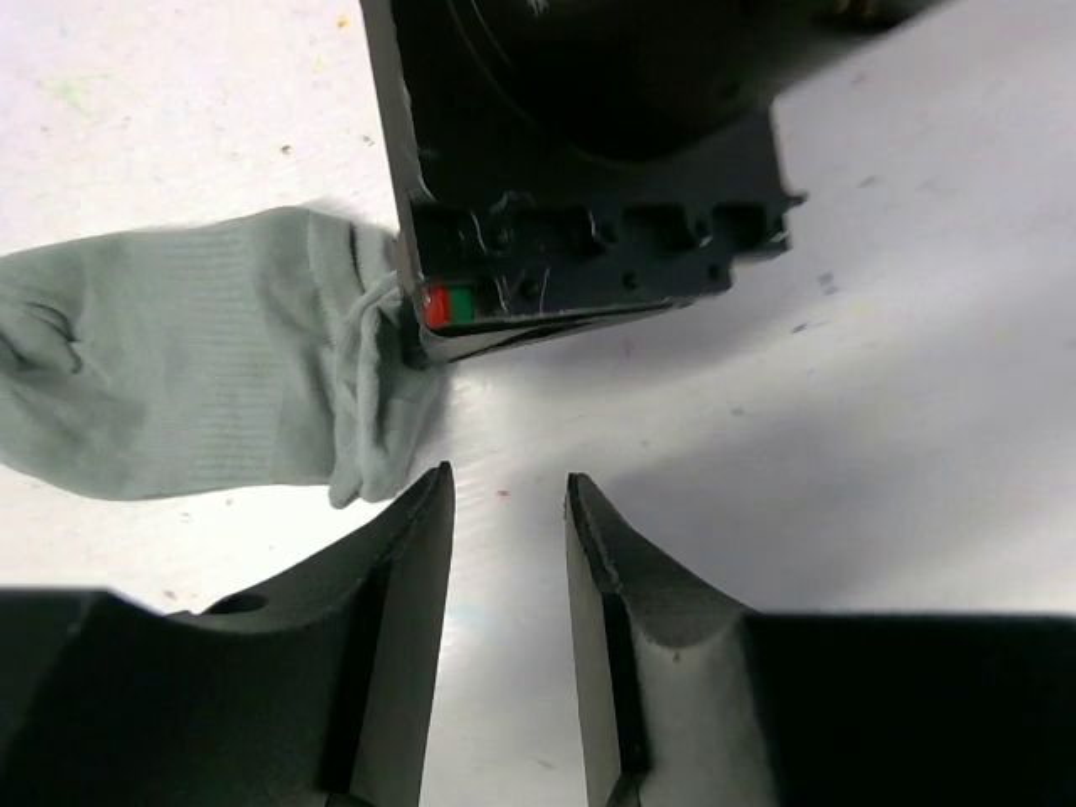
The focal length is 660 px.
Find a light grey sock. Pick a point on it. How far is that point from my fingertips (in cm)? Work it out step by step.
Where the fingertips would meet: pixel (509, 486), depth ~ 14.9 cm
Light grey sock: pixel (214, 357), depth ~ 20.4 cm
Forward = object depth - fingertip depth = 20.4 - 14.9 = 5.5 cm
Right of the fingertips ~ -9.4 cm
Down from the fingertips ~ -3.3 cm
Distance = sqrt(forward**2 + right**2 + down**2) = sqrt(5.5**2 + (-9.4)**2 + (-3.3)**2) = 11.4 cm
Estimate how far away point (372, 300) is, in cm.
19.6
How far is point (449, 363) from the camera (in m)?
0.201
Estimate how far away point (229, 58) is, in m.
0.207
